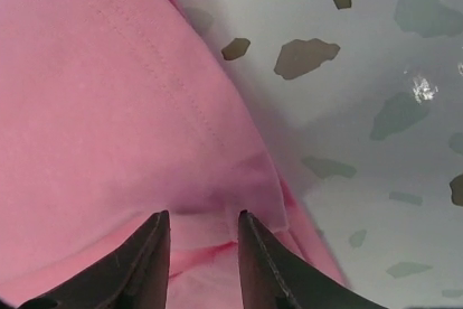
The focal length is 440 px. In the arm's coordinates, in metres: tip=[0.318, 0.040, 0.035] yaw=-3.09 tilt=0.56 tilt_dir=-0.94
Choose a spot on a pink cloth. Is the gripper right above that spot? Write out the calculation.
Pink cloth: pixel (77, 113)
Where the gripper would land: (219, 199)
Gap right in the image: about -0.058 m
Gap up in the image: about 0.028 m
Image right, in the arm's axes = (cos(yaw), sin(yaw)) = (cos(-3.09), sin(-3.09)) = (-0.999, -0.052)
Image up, in the arm's axes = (-sin(yaw), cos(yaw)) = (0.052, -0.999)
Move = gap right * image right + gap up * image up = -0.058 * (-0.999, -0.052) + 0.028 * (0.052, -0.999) = (0.059, -0.025) m
Goal = tip + move = (0.318, 0.040) + (0.059, -0.025) = (0.377, 0.015) m
Distance to move = sqrt(0.059^2 + (-0.025)^2) = 0.064 m
Lined up (within 0.02 m)? 0.064 >= 0.02, so no
